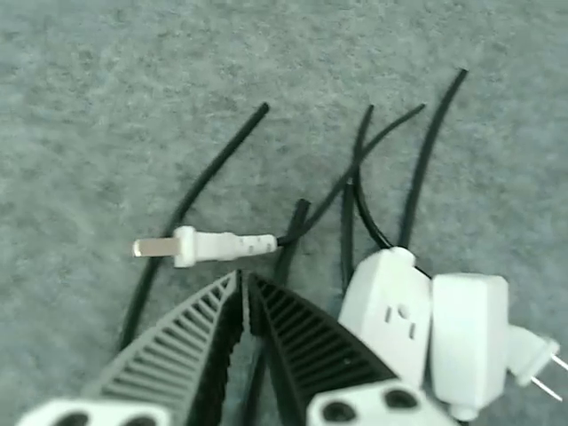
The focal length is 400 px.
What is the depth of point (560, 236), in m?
0.227
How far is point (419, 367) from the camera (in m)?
0.147
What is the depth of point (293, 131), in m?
0.206
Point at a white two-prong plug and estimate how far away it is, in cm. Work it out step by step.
Pixel: (214, 246)
Opposite edges: (132, 246), (277, 246)
Apparent size = 277 - 132 = 145 px
Actual size ~ 5.6 cm
Depth = focal length * actual size / apparent size = 400 * 5.6 / 145 = 15.4 cm
